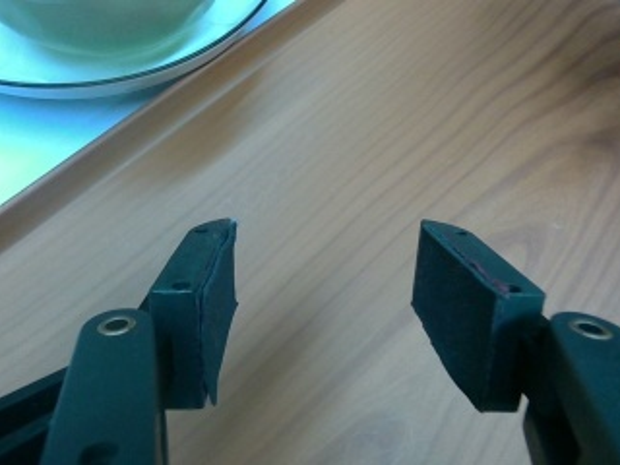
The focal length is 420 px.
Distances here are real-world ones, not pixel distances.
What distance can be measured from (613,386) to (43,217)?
0.540 ft

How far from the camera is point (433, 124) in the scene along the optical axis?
0.625ft

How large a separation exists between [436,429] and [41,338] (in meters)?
0.136

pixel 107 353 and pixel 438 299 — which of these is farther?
pixel 438 299

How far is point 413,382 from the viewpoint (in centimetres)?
14.9

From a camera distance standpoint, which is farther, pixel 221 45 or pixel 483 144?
pixel 483 144

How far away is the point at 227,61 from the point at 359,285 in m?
0.107

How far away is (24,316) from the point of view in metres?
0.135

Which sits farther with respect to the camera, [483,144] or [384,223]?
[483,144]

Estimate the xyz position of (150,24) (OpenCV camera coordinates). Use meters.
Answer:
(-0.060, -0.078, 0.154)

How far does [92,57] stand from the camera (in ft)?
0.544

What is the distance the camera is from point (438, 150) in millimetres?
186

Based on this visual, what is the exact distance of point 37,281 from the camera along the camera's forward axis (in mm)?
139

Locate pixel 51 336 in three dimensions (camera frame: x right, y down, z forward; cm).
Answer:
(-8.6, 3.5, 13.4)

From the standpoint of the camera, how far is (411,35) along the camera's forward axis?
0.208 m

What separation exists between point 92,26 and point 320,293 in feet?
0.409

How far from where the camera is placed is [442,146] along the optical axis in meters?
0.188
